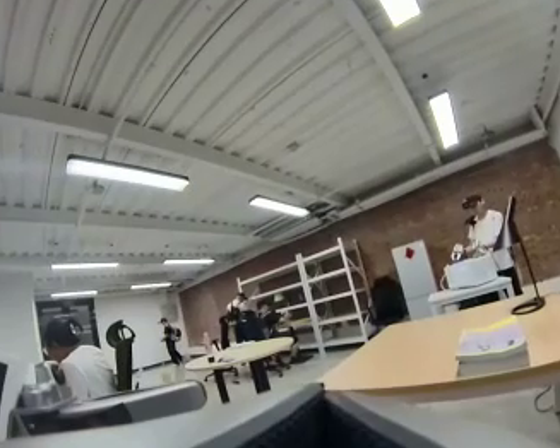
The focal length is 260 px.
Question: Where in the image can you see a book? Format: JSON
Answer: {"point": [494, 346]}

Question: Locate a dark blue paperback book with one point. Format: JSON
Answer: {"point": null}

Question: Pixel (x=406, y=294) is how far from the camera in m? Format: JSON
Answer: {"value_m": 3.60}

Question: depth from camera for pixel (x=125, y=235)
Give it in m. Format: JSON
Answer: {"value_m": 4.55}

